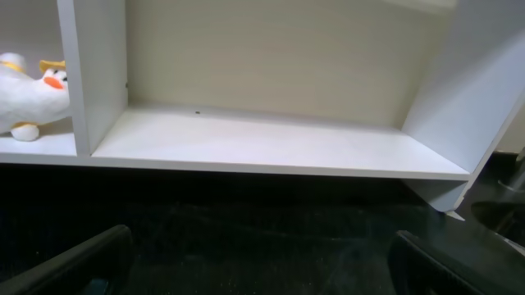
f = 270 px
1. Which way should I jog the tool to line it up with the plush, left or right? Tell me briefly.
Compared with the jaws, the plush is off to the left.
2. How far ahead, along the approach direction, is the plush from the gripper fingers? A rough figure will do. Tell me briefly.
The along-axis distance from the fingertips to the plush works out to 20 centimeters.
